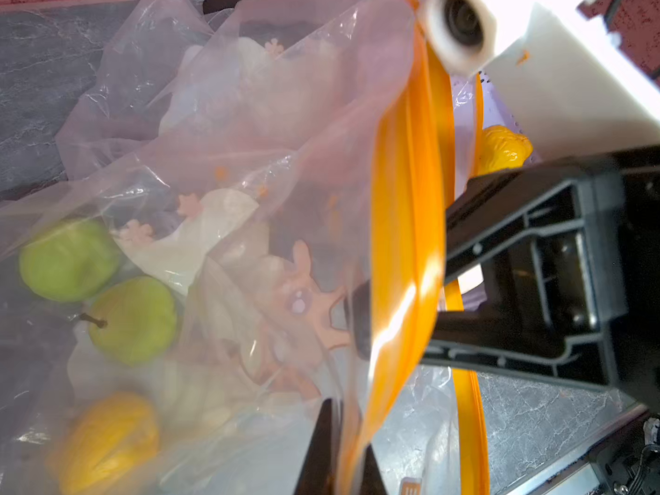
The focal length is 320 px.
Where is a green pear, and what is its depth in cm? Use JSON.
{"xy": [70, 259], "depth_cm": 29.6}
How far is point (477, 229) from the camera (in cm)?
9.9
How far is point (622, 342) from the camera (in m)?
0.091
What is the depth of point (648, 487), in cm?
34.1
